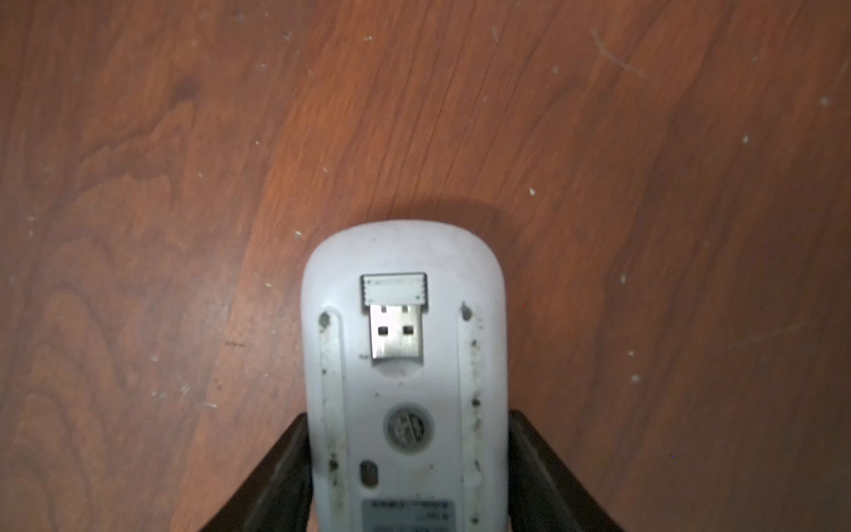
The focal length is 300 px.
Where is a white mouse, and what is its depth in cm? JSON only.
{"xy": [406, 386], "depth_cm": 7.1}
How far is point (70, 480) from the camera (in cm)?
10.4
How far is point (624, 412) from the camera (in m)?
0.10
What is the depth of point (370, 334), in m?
0.07
